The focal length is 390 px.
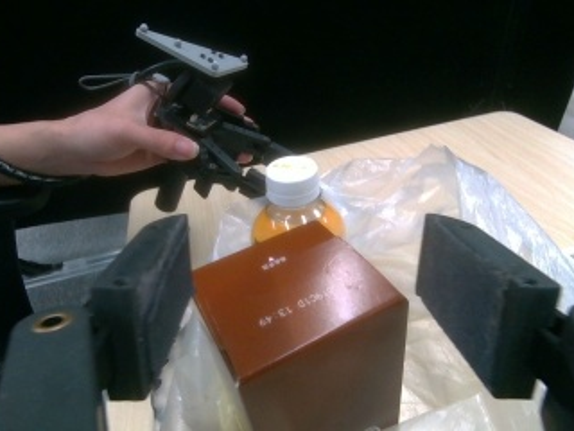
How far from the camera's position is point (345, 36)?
48.21 inches

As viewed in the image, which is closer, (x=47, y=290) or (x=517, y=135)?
(x=517, y=135)

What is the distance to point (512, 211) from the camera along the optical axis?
0.211 metres

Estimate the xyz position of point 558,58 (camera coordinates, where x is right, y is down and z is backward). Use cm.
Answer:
(80.8, -46.8, -118.8)

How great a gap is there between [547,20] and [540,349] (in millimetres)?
1465

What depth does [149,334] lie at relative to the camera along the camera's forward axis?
70mm

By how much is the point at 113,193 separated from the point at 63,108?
364mm

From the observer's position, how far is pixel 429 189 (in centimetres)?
29.2

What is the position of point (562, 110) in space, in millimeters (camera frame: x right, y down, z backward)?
(850, -325, -1234)

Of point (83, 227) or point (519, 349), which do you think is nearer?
point (519, 349)

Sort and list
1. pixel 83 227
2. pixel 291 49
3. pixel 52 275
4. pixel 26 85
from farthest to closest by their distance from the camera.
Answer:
pixel 83 227 → pixel 52 275 → pixel 291 49 → pixel 26 85

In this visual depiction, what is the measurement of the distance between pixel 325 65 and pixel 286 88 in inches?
5.76

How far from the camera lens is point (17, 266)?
454 millimetres

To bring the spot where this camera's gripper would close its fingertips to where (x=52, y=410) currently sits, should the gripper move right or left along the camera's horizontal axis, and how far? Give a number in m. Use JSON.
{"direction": "left", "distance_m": 0.032}

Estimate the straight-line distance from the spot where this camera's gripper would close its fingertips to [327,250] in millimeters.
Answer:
24

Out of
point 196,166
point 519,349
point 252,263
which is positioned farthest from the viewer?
point 196,166

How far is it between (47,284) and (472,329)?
1.526 meters

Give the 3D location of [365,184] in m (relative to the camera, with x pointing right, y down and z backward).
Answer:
(0.063, -0.025, -0.318)

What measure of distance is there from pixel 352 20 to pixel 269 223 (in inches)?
45.92

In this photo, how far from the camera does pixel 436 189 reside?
290mm

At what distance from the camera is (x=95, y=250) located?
1.441m

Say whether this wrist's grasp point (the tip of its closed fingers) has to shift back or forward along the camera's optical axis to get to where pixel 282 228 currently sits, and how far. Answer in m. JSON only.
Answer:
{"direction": "forward", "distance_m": 0.113}

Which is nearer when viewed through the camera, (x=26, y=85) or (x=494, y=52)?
(x=26, y=85)

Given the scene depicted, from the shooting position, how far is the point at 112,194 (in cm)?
131.1

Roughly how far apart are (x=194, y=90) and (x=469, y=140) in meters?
0.415

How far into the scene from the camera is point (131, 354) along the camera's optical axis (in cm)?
6.8

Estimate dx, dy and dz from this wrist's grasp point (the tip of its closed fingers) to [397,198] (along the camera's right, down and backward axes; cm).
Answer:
(8.2, -2.0, -19.7)
